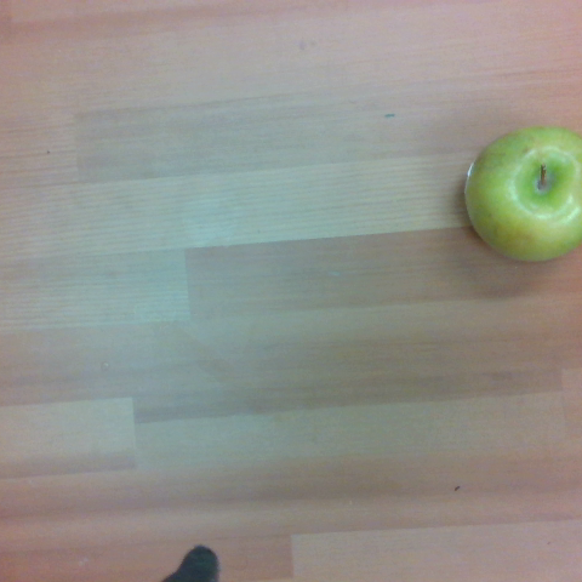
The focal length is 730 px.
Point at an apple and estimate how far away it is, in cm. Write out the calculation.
Position in the image: (538, 182)
Opposite edges: (508, 134), (566, 251)
Apparent span = √((566 − 508)² + (251 − 134)²) = 131 px
Real span ≈ 6.7 cm
Depth = focal length × real span / apparent span = 730 × 6.7 / 131 = 37.3 cm
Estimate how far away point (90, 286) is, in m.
0.427
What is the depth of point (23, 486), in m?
0.424
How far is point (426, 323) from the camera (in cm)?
41.8
